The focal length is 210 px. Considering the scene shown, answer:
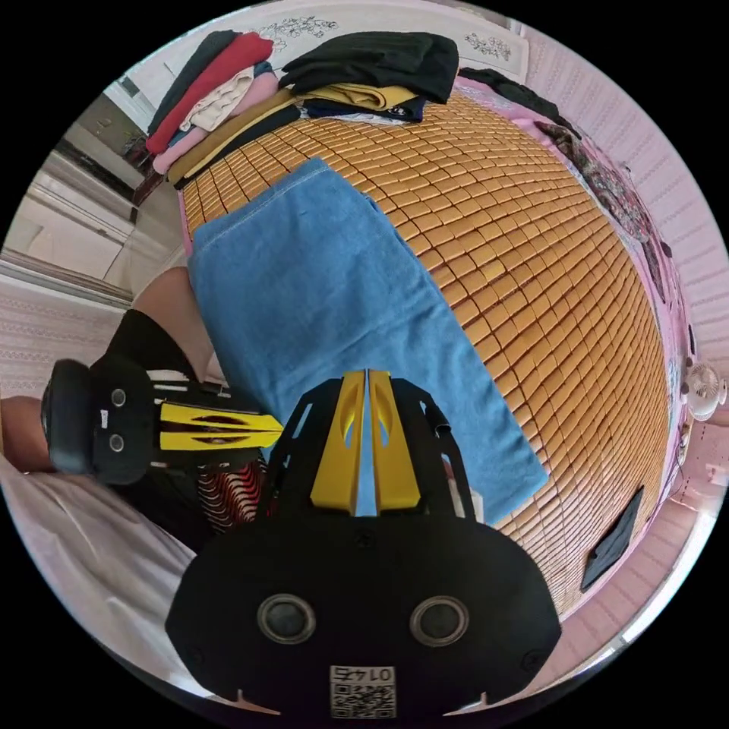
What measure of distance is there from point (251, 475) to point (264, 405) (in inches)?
8.19

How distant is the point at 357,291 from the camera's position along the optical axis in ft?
0.65

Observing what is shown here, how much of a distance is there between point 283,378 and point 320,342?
0.05 meters

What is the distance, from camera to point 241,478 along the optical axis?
297 mm

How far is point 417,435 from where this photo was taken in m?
0.08

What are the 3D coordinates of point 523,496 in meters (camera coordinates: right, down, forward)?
(0.192, 0.151, 0.190)

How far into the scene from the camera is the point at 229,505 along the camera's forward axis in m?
0.26

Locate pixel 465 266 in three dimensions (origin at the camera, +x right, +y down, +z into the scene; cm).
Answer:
(11.6, -12.3, 21.6)

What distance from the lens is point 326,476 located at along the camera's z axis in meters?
0.06

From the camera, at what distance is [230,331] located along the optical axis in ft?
0.66

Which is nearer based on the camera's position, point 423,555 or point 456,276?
point 423,555

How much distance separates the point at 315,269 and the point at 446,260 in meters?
0.15

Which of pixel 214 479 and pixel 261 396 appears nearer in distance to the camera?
pixel 261 396

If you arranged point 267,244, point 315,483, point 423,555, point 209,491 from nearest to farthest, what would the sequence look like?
point 423,555 → point 315,483 → point 267,244 → point 209,491

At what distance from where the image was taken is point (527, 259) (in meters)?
0.21

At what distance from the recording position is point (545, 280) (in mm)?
213

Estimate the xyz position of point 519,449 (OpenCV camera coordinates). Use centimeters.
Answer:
(17.3, 8.8, 19.4)

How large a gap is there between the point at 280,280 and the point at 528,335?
0.29m

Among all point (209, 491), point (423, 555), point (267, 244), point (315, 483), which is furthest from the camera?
point (209, 491)

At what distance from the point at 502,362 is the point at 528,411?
7.0 centimetres

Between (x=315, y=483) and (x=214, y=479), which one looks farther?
(x=214, y=479)

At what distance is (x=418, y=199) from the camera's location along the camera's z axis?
0.724ft

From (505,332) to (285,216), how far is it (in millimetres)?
284
